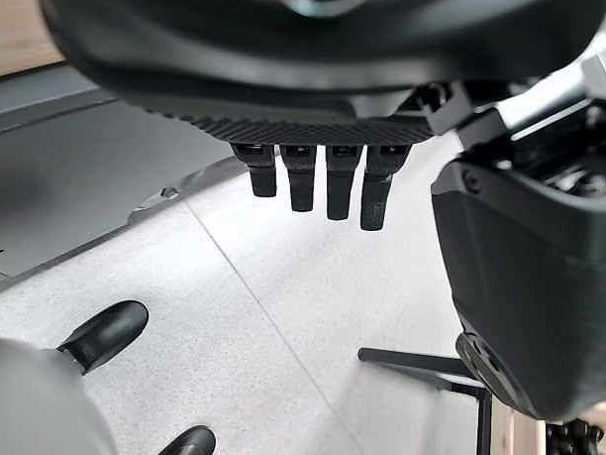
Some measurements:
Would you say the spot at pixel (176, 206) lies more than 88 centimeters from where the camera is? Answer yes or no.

no

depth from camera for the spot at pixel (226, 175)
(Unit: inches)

26.1 inches

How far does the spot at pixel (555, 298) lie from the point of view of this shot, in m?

0.054 meters

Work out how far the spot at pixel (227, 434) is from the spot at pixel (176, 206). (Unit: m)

0.429 meters

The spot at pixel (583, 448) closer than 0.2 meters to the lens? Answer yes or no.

no

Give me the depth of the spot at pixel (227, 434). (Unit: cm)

53.3 centimeters

